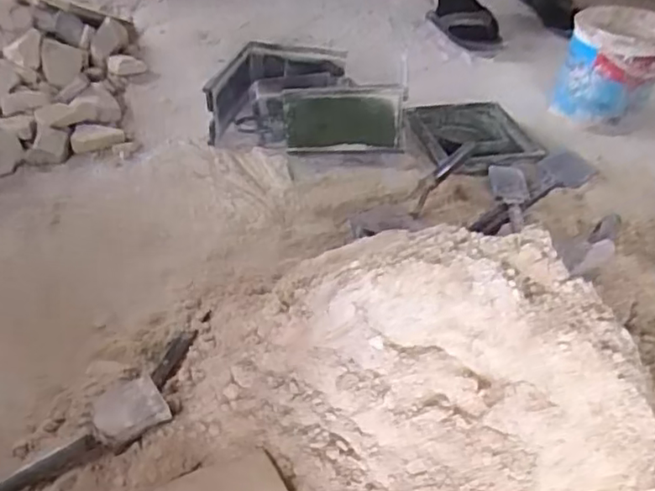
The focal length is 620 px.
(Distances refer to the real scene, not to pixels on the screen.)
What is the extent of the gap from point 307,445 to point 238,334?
154mm

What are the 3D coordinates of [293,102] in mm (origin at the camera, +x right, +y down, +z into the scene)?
(-62, -243, 1081)

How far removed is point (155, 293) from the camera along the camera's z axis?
0.890m

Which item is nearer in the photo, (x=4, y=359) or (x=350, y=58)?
(x=4, y=359)

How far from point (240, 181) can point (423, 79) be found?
0.586 metres

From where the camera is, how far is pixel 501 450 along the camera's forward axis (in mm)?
624

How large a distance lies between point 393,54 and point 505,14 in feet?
2.072

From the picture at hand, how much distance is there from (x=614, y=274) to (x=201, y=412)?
0.634m

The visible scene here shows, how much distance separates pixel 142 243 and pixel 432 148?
537mm

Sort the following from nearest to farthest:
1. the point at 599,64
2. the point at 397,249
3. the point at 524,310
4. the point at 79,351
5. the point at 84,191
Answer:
the point at 524,310 < the point at 397,249 < the point at 79,351 < the point at 84,191 < the point at 599,64

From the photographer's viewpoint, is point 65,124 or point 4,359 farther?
point 65,124

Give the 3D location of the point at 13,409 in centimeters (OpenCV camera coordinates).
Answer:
(-38.3, 19.9, 71.4)

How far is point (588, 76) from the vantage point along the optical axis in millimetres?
1250

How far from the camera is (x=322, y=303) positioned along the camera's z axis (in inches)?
27.27

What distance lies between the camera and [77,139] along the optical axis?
112.6 cm

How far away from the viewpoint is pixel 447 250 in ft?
2.126

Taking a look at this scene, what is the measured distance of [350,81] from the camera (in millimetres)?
1252

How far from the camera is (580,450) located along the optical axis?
0.599 metres

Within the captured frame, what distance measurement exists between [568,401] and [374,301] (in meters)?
0.206

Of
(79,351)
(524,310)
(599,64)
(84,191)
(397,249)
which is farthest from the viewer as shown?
(599,64)

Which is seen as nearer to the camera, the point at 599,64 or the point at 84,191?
the point at 84,191

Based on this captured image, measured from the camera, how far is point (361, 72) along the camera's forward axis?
1.264m

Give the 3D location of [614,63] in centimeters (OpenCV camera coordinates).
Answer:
(51.7, -32.8, 121.5)
